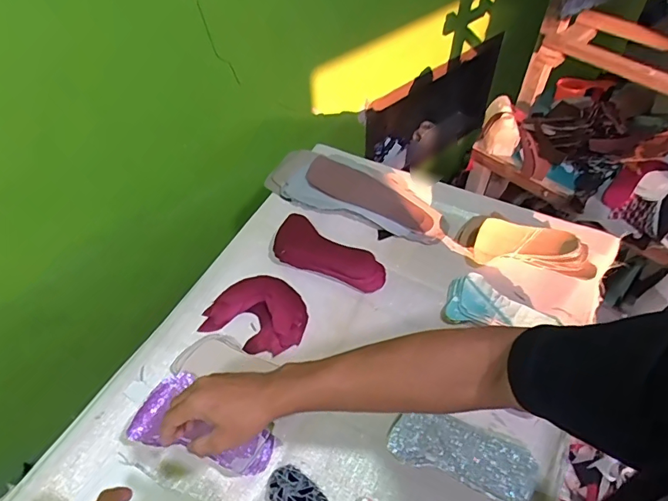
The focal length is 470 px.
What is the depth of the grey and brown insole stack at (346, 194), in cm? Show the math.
Opposite edges: (267, 177), (444, 235)
Physical span ≈ 35.7 cm
Span in pixels = √((444 − 267)² + (235 − 177)²) = 186 px
Distance = focal length × physical span / span in pixels = 470 × 35.7 / 186 = 90.2 cm
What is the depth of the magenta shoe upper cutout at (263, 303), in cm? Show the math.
Opposite edges: (203, 315), (308, 315)
Physical span ≈ 16.9 cm
Span in pixels = 308 − 203 = 105 px
Distance = focal length × physical span / span in pixels = 470 × 16.9 / 105 = 75.6 cm
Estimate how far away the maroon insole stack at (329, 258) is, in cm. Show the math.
Opposite edges: (277, 231), (384, 284)
Physical span ≈ 20.6 cm
Span in pixels = √((384 − 277)² + (284 − 231)²) = 119 px
Distance = focal length × physical span / span in pixels = 470 × 20.6 / 119 = 81.4 cm
